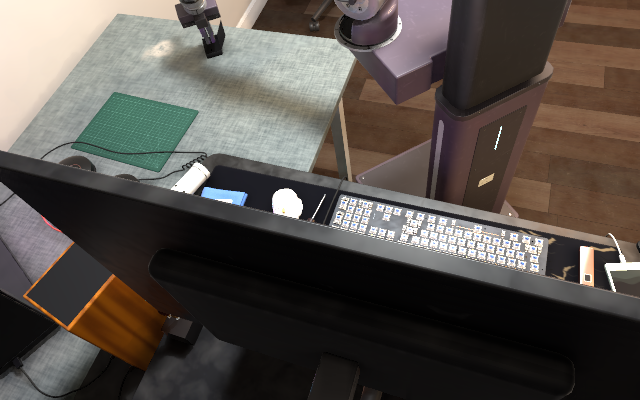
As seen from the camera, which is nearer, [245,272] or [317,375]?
[245,272]

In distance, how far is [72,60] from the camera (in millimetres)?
1574

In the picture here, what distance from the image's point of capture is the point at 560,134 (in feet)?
6.637

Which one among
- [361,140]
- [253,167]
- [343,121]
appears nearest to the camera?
[253,167]

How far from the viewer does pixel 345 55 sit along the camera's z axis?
4.573 feet

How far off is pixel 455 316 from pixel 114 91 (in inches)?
54.89

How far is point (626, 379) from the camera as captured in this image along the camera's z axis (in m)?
0.297

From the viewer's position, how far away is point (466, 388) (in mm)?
337

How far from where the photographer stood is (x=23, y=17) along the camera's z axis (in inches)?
54.33

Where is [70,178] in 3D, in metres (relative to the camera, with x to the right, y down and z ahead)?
(-0.169, -0.015, 0.325)

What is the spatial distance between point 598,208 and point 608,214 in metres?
0.039

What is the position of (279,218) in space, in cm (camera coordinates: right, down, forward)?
(-2.4, 1.1, 28.7)

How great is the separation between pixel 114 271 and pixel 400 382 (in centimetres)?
31.1

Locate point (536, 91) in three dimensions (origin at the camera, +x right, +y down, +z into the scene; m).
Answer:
(0.471, -0.236, 1.045)

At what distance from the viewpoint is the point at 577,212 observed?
1.824 m

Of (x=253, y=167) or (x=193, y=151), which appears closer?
(x=253, y=167)

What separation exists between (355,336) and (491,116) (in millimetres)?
843

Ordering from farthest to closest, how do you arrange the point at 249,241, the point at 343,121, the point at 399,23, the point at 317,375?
the point at 343,121
the point at 399,23
the point at 317,375
the point at 249,241

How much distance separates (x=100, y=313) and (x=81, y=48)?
117.7 centimetres

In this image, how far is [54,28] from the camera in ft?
4.871

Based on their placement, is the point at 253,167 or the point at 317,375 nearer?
the point at 317,375

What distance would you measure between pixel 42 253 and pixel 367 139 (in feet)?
4.520

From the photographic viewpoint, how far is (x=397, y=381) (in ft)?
1.278
